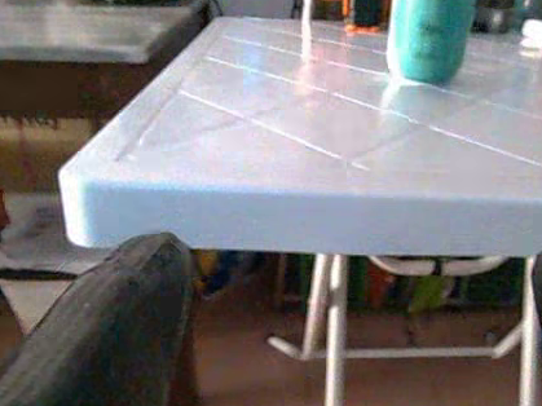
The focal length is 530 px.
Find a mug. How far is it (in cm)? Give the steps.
Location: (433, 9)
Edge pixels: (390, 21), (467, 35)
Size in pixels = √((467 − 390)² + (35 − 21)²) = 78 px
True size ≈ 7.4 cm
Distance = focal length × true size ÷ size in pixels = 530 × 7.4 ÷ 78 = 50.3 cm
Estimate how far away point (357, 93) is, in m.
0.483
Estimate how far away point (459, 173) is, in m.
0.330
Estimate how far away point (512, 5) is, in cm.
93.2
